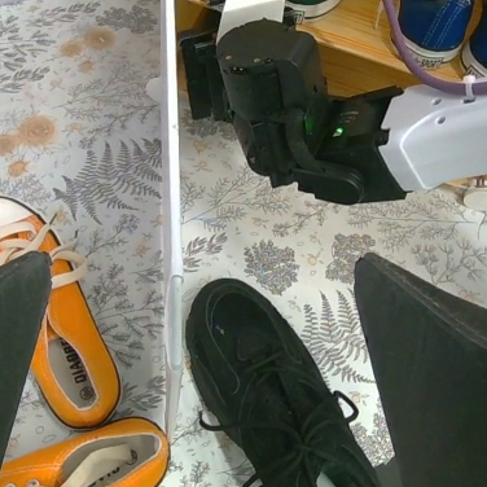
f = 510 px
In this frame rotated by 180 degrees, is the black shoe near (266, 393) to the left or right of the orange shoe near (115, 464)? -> left
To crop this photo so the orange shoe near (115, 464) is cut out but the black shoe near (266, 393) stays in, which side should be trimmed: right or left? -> left
